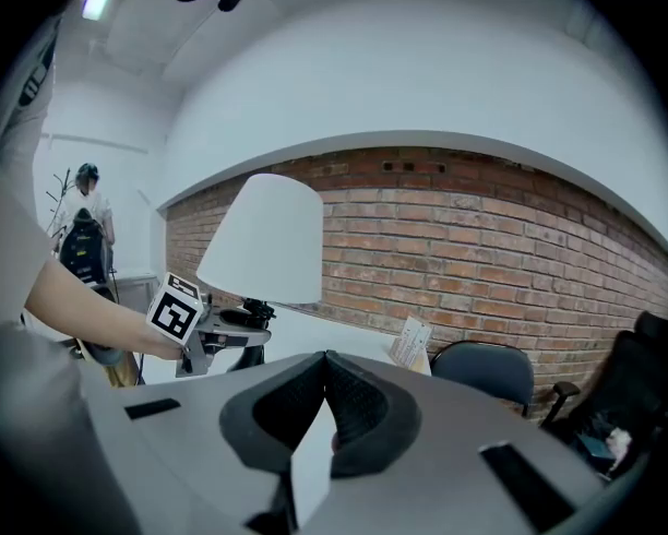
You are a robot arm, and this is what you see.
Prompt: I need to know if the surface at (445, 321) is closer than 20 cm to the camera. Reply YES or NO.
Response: NO.

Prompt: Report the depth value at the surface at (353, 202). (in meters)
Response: 0.608 m.

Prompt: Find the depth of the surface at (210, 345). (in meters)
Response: 0.203 m.

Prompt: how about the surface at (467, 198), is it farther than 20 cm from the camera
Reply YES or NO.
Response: YES.

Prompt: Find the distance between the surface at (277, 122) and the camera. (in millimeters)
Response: 535 mm.

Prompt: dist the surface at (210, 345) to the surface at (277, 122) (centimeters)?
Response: 79.8 cm.

